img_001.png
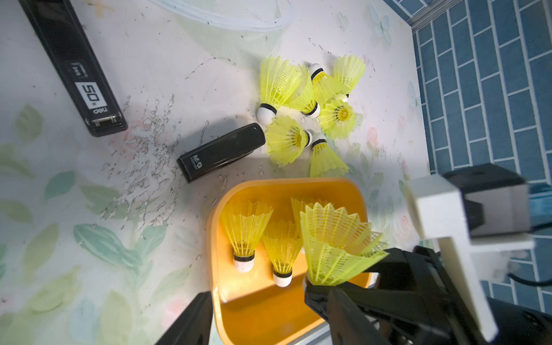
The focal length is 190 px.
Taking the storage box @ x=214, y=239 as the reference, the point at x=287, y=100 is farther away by 10.6 cm.
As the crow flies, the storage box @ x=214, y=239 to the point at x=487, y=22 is 85.2 cm.
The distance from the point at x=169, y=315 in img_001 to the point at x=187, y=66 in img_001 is 27.6 cm.
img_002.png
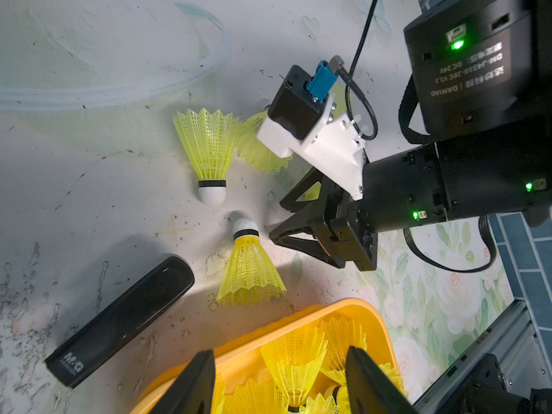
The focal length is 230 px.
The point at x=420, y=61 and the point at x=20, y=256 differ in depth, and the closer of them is the point at x=420, y=61.
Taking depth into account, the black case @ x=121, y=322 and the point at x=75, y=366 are 3.4 cm apart.
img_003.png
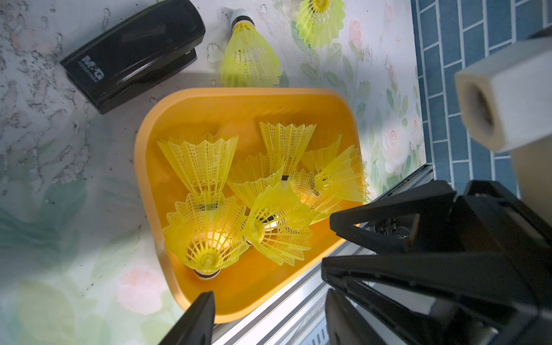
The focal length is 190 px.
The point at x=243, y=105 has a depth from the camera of 17.3 cm.
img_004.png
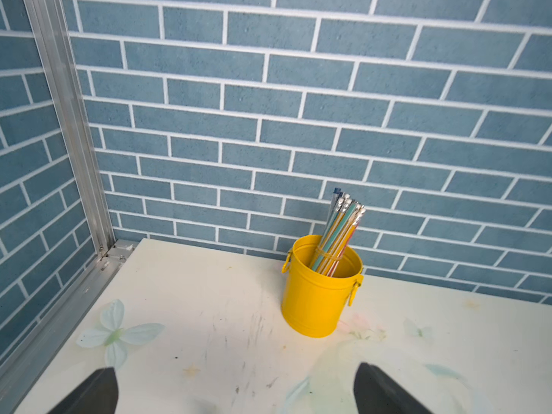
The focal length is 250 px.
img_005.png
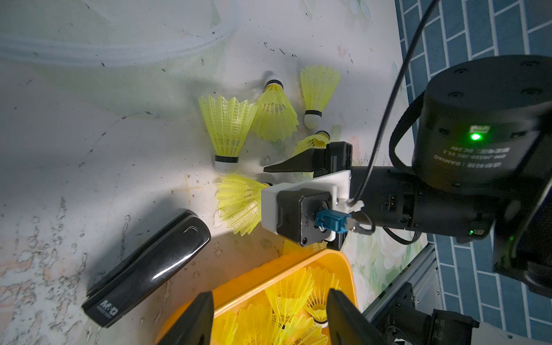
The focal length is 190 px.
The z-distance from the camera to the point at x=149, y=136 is 19.4 cm.
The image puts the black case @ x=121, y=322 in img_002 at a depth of 15.7 cm.
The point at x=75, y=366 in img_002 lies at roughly 14.6 cm from the camera.
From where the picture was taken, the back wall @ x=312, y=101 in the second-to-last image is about 41.7 cm away.
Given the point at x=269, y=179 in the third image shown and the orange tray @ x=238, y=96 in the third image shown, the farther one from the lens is the point at x=269, y=179 in the third image shown.
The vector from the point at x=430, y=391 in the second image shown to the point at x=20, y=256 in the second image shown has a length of 49.6 cm.
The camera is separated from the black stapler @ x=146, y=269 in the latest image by 15.5 cm.
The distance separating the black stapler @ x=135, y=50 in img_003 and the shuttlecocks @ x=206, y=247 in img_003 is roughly 14.5 cm.
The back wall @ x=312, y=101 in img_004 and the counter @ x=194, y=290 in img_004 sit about 34.9 cm from each other.
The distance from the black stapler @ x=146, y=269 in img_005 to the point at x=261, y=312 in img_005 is 14.5 cm.
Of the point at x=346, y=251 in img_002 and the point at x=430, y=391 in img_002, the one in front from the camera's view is the point at x=346, y=251 in img_002.
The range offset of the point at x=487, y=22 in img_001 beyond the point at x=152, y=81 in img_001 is 29.8 cm.
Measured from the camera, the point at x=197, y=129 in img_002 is 21.3 cm away.
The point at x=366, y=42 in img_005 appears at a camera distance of 45.0 cm.
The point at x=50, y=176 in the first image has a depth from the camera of 17.2 cm.
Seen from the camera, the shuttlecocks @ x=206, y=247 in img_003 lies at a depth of 15.5 cm.
